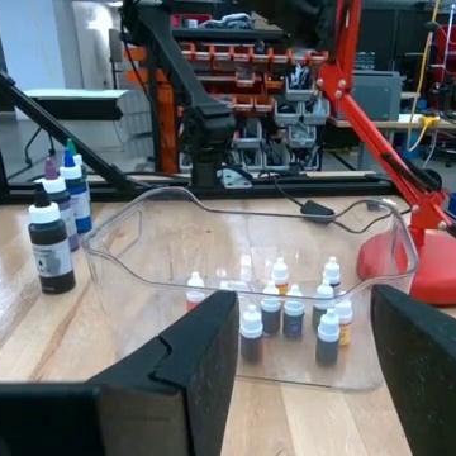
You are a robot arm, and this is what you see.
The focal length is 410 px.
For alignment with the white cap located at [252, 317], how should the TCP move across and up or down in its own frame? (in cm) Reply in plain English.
In the tool frame, pointing the fingers straight at the white cap located at [252, 317] calls for a shift of 2.0 cm left and 10.7 cm down.
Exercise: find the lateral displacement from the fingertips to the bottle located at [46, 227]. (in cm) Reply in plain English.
Compared with the fingertips, the bottle located at [46, 227] sits off to the side by 23.8 cm left.
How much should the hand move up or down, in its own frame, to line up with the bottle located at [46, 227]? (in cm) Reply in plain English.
In the gripper's own frame, the vertical correction needed to align with the bottle located at [46, 227] is 8.8 cm down.
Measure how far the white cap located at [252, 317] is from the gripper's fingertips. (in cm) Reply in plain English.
Measured from the fingertips, the white cap located at [252, 317] is 19.3 cm away.
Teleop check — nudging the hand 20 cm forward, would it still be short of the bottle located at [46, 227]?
yes
